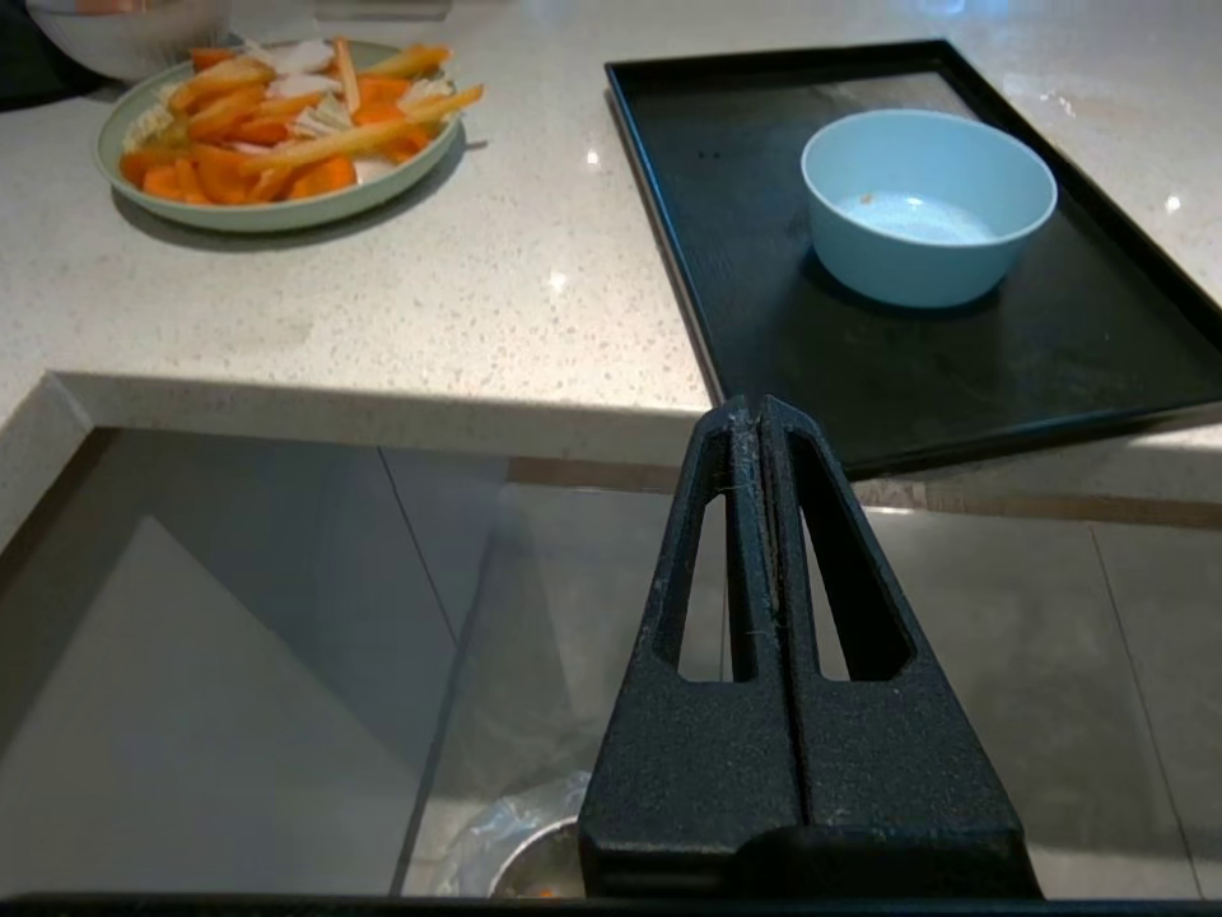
<question>Please work out how wide the small pale-blue bowl is. Give it in cm.</question>
<answer>11.6</answer>
